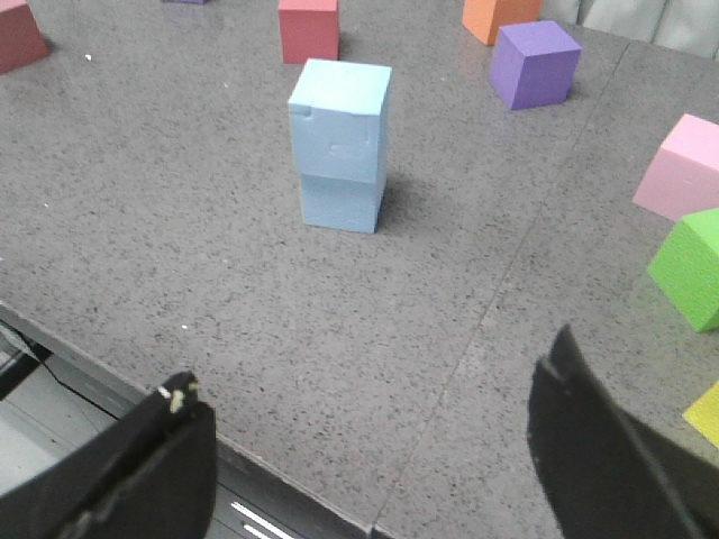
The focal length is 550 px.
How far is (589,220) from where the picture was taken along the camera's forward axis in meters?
0.463

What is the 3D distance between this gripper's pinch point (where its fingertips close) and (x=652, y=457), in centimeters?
5.5

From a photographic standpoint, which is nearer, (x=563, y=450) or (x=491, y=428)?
(x=563, y=450)

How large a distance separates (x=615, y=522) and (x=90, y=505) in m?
0.072

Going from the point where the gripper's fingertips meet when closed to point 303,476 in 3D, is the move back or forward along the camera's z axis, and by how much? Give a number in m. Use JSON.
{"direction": "forward", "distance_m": 0.207}

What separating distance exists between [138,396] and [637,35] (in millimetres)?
662

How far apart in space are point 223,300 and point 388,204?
0.529ft

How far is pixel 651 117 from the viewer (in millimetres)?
560

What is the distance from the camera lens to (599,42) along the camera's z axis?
0.657 m

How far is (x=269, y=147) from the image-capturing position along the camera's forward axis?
520mm

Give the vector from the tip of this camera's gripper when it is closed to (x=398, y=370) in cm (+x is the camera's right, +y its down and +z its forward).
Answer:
(2.5, 4.4, 25.3)

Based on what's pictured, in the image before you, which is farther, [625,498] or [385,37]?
[385,37]

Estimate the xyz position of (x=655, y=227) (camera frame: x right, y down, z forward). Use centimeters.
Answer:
(24.7, -2.4, 45.9)

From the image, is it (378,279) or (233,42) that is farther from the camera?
(233,42)

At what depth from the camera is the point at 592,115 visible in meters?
0.562

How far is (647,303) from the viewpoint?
0.408m

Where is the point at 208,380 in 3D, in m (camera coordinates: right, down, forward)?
(-0.096, 0.081, 0.362)

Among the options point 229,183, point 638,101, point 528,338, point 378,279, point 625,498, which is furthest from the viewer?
point 638,101

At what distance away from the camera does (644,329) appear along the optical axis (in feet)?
1.290

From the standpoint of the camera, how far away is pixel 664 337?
38.9 cm

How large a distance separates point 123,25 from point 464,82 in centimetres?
40.9

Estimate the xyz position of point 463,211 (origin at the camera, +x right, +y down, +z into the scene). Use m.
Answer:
(0.091, -0.038, 0.468)

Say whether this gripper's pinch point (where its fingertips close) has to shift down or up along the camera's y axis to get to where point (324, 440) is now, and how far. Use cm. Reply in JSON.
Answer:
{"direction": "down", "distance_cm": 8.0}

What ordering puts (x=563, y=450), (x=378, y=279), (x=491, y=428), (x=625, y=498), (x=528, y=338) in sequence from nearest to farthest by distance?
(x=625, y=498)
(x=563, y=450)
(x=491, y=428)
(x=528, y=338)
(x=378, y=279)

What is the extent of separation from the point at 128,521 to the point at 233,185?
42.3 cm

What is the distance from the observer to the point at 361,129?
37.0cm

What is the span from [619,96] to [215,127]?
0.417 m
